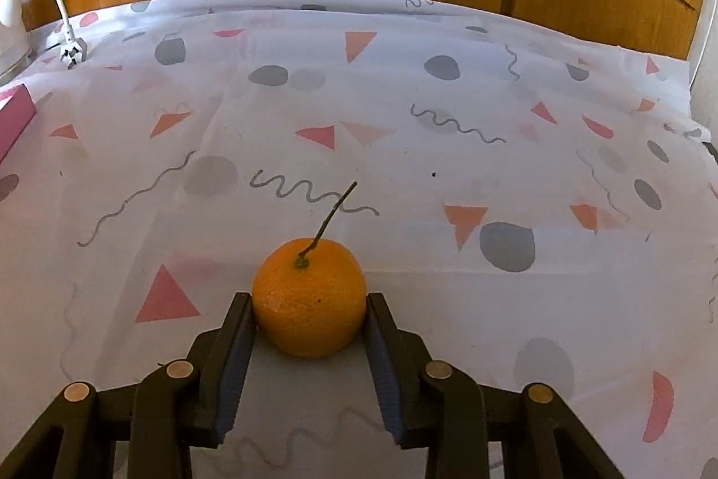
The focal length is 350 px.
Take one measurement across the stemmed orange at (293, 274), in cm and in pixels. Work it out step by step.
Real span ≈ 3.5 cm
Edge pixels: (254, 278), (360, 268)
Span in pixels = sqrt((360 - 254)^2 + (278 - 268)^2) = 106 px
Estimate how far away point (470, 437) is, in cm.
5.3
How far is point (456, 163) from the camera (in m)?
0.185
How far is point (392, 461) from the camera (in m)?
0.087
